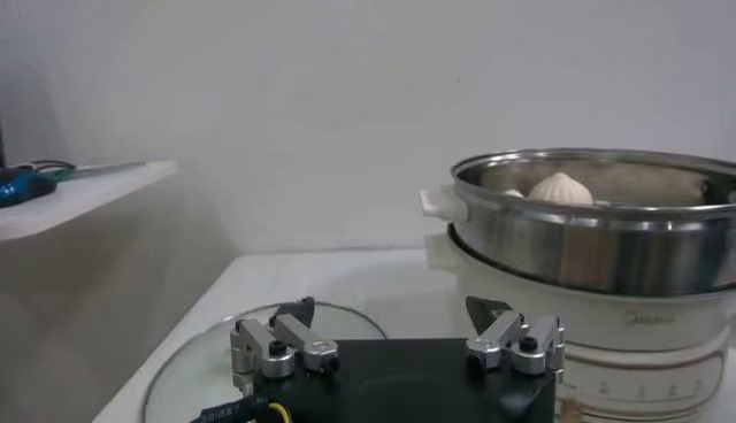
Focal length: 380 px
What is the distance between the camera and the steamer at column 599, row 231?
28.6 centimetres
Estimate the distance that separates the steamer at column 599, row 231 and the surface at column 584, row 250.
1.9 centimetres
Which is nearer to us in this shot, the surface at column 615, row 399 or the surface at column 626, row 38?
The surface at column 615, row 399
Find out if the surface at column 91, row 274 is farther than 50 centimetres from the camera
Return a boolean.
True
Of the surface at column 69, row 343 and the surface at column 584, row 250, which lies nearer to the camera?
The surface at column 584, row 250
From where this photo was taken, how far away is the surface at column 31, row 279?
82.1 centimetres
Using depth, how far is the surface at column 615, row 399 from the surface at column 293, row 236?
59.8 centimetres
